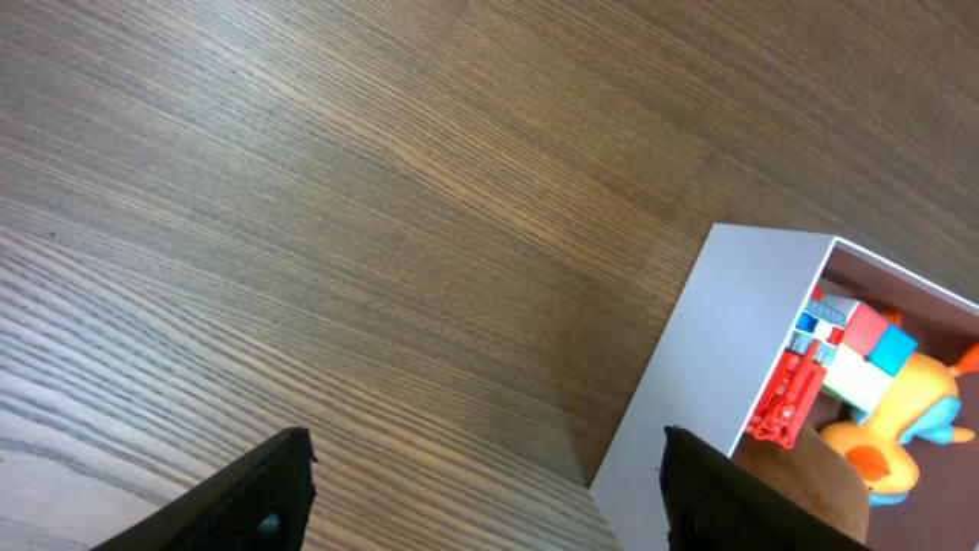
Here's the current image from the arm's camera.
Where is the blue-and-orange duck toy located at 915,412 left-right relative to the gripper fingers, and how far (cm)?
right 25.6 cm
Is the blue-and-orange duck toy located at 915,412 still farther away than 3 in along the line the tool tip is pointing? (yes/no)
yes
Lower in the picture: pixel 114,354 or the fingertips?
the fingertips
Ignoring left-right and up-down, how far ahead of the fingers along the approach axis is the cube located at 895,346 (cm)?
16.2 cm
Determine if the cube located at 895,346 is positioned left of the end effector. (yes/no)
no
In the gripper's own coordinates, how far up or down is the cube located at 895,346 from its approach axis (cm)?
down 8.5 cm
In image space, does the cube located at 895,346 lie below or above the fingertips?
above
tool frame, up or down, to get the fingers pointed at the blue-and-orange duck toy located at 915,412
down
